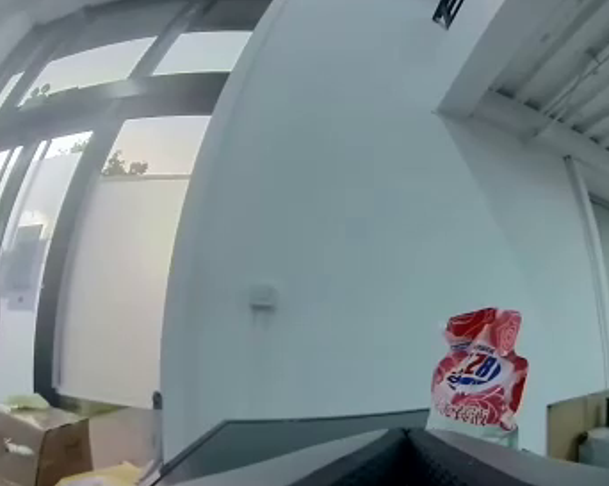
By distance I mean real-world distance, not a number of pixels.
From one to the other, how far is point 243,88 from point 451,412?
67.46 inches

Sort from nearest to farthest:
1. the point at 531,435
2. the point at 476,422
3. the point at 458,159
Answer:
the point at 476,422
the point at 531,435
the point at 458,159

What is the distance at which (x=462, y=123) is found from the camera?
1452 millimetres

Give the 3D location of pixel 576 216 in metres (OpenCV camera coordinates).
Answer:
(1.811, -0.298, 1.255)

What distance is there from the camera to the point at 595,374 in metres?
0.830

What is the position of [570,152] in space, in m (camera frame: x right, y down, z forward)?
(1.928, -0.848, 1.405)

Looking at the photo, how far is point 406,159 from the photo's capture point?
51.70 inches

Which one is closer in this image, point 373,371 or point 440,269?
point 373,371

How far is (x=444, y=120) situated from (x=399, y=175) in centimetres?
57.6

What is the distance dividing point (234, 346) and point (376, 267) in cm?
64.4

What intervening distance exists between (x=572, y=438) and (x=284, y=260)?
5.828 ft

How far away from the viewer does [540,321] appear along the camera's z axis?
0.982 metres

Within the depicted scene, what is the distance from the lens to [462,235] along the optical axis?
1157 millimetres

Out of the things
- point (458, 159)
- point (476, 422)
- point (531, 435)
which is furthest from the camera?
point (458, 159)

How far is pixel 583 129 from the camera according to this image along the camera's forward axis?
1392mm

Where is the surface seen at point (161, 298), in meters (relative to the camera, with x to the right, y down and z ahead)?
(-0.747, 0.253, 1.393)

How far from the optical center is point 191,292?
107.7 cm

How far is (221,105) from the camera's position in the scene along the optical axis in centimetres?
143.1

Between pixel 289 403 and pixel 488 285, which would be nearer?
pixel 289 403

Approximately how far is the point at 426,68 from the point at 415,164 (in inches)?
35.91

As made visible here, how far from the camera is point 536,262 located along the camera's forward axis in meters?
1.110

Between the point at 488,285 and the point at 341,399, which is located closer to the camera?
the point at 341,399

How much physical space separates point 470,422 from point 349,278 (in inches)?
31.56
